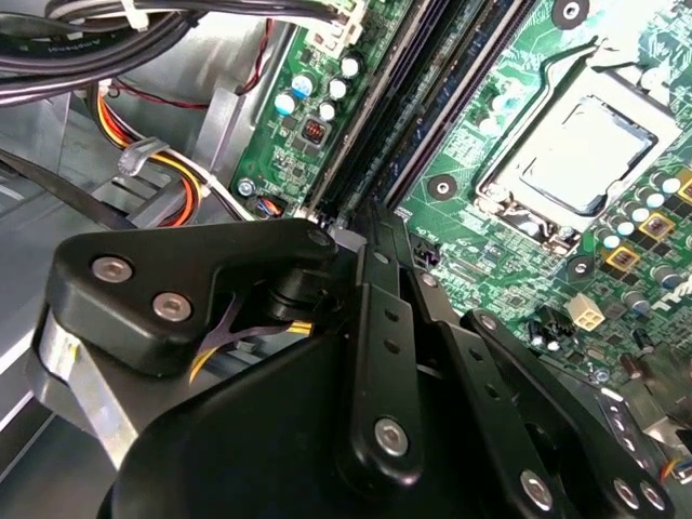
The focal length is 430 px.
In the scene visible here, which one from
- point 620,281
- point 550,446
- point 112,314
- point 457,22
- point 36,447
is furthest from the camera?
point 620,281

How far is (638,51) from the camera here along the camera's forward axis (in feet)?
0.481

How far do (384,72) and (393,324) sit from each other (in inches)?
3.65

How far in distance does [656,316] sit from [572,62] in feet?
0.427

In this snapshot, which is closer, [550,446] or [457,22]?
[550,446]

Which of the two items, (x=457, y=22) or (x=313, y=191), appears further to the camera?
(x=313, y=191)

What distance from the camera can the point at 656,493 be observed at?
0.274 feet

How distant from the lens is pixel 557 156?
0.164 m

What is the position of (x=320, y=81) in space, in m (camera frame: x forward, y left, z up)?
(0.157, 0.009, 0.064)

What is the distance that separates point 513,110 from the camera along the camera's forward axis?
16.1 centimetres

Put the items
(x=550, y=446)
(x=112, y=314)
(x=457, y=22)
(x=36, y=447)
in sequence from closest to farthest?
(x=112, y=314) → (x=550, y=446) → (x=457, y=22) → (x=36, y=447)

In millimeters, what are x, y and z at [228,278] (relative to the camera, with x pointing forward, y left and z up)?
(96, 26, -5)

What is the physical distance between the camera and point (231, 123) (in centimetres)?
18.1

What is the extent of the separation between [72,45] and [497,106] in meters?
0.138

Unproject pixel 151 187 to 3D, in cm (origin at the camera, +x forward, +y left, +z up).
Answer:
(20.0, 9.0, 3.2)

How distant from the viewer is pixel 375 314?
95 mm

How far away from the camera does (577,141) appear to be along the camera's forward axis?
6.30 inches

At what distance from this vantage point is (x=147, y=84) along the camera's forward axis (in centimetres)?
18.6

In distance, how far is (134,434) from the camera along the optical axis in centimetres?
6.4

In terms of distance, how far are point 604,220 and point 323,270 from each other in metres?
0.132

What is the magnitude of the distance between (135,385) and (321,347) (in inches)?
1.38

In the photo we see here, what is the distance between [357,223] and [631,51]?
0.113 meters
